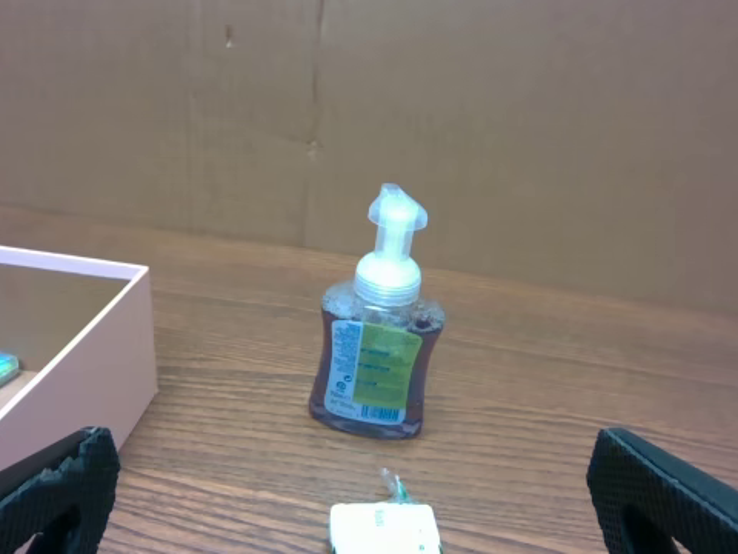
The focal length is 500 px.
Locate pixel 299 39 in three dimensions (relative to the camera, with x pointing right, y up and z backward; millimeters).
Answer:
(-75, 255, -529)

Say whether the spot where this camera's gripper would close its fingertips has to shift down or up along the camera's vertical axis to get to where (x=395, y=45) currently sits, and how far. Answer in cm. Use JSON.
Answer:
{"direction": "up", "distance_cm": 27.9}

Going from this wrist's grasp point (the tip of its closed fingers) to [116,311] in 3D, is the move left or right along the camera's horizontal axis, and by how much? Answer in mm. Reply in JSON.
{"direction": "left", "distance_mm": 139}

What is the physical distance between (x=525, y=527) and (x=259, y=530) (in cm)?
16.0

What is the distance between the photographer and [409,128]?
564 millimetres

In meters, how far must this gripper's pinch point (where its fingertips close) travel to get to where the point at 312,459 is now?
0.252

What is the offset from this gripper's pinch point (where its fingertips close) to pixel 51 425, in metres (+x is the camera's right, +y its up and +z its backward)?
(-0.143, -0.034, -0.129)

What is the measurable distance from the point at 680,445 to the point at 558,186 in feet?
0.983

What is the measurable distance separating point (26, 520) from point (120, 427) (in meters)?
0.264

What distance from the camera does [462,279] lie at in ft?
2.020

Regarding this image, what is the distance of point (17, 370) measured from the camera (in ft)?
1.166

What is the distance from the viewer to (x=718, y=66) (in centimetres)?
51.9

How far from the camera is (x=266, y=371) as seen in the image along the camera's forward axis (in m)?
0.403

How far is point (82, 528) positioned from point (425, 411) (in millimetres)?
326

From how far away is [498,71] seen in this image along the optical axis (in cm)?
53.2

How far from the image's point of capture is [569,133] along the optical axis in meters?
0.555

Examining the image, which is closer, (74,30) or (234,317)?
(234,317)

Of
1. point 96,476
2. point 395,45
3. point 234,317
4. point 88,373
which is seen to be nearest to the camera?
point 96,476

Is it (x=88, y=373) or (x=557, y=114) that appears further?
(x=557, y=114)

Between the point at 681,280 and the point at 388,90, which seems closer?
the point at 388,90

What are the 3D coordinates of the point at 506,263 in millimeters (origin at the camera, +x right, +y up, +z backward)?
(170, 16, -628)

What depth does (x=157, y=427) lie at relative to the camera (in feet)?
1.095

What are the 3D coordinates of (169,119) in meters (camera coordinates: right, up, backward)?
(-0.234, 0.185, -0.573)

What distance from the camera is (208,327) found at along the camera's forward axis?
0.448 metres

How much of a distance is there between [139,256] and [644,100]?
1.890ft

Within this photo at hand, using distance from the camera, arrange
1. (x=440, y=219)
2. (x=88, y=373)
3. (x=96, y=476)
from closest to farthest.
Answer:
(x=96, y=476)
(x=88, y=373)
(x=440, y=219)

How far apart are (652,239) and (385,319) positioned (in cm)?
43.9
